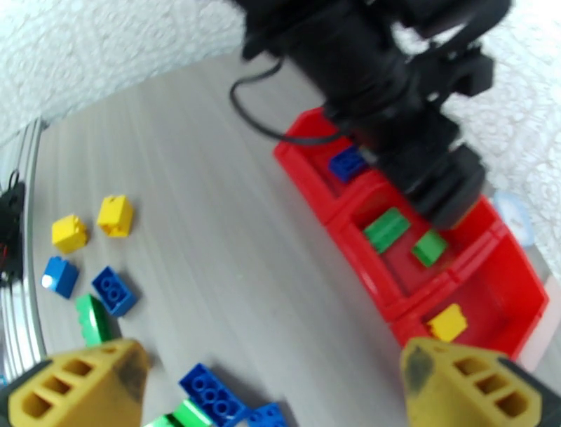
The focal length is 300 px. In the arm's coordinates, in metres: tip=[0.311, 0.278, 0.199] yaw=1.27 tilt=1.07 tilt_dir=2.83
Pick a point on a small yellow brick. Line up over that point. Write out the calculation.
Small yellow brick: at (69, 230)
Where the gripper would land: (275, 379)
Error right in the picture ≈ -0.252 m
Error up in the picture ≈ 0.134 m
Picture right, in the arm's axes = (cos(yaw), sin(yaw)) = (cos(1.27), sin(1.27)) = (0.296, 0.955)
Picture up, in the arm's axes = (-sin(yaw), cos(yaw)) = (-0.955, 0.296)
Move = error right * picture right + error up * picture up = -0.252 * (0.296, 0.955) + 0.134 * (-0.955, 0.296) = (-0.203, -0.201) m
New position = tip + move = (0.311, 0.278) + (-0.203, -0.201) = (0.108, 0.077) m
Distance to move = sqrt((-0.203)^2 + (-0.201)^2) = 0.286 m
Lined up to begin with (within 0.02 m)? 0.286 >= 0.02, so no
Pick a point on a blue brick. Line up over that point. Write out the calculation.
Blue brick: at (205, 389)
Where the gripper would land: (275, 379)
Error right in the picture ≈ -0.062 m
Error up in the picture ≈ -0.014 m
Picture right, in the arm's axes = (cos(yaw), sin(yaw)) = (cos(1.27), sin(1.27)) = (0.296, 0.955)
Picture up, in the arm's axes = (-sin(yaw), cos(yaw)) = (-0.955, 0.296)
Move = error right * picture right + error up * picture up = -0.062 * (0.296, 0.955) + (-0.014) * (-0.955, 0.296) = (-0.005, -0.063) m
New position = tip + move = (0.311, 0.278) + (-0.005, -0.063) = (0.306, 0.215) m
Distance to move = sqrt((-0.005)^2 + (-0.063)^2) = 0.063 m
Lined up to begin with (within 0.02 m)? 0.063 >= 0.02, so no
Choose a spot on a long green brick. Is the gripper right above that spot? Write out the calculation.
Long green brick: at (92, 316)
Where the gripper would land: (275, 379)
Error right in the picture ≈ -0.187 m
Error up in the picture ≈ 0.038 m
Picture right, in the arm's axes = (cos(yaw), sin(yaw)) = (cos(1.27), sin(1.27)) = (0.296, 0.955)
Picture up, in the arm's axes = (-sin(yaw), cos(yaw)) = (-0.955, 0.296)
Move = error right * picture right + error up * picture up = -0.187 * (0.296, 0.955) + 0.038 * (-0.955, 0.296) = (-0.092, -0.167) m
New position = tip + move = (0.311, 0.278) + (-0.092, -0.167) = (0.219, 0.111) m
Distance to move = sqrt((-0.092)^2 + (-0.167)^2) = 0.191 m
Lined up (within 0.02 m)? 0.191 >= 0.02, so no
